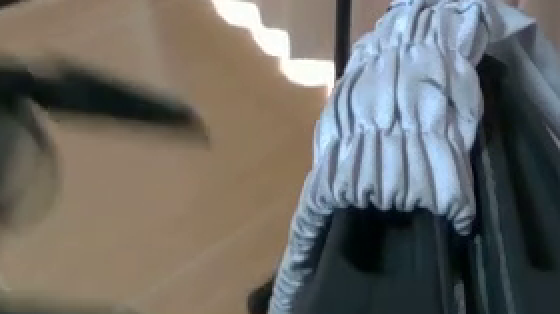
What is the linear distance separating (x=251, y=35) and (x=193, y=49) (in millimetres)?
161

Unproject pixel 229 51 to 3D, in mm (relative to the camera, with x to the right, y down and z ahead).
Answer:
(-124, -271, 1696)

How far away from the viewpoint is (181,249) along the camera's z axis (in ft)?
4.287

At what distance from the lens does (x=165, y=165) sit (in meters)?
1.466

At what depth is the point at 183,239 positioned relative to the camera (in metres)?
1.322

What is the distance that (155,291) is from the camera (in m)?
1.246

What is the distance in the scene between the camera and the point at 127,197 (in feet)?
4.648

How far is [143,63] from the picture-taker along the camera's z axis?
1711 mm

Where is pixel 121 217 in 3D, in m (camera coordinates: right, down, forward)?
(-0.305, 0.115, 1.384)

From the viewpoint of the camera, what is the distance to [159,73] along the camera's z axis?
167.9 centimetres

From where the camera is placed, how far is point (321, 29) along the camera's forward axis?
1.410m

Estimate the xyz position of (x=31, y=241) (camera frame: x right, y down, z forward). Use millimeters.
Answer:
(-462, 155, 1359)

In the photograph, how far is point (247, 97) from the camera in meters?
1.577

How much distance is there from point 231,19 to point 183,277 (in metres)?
0.704
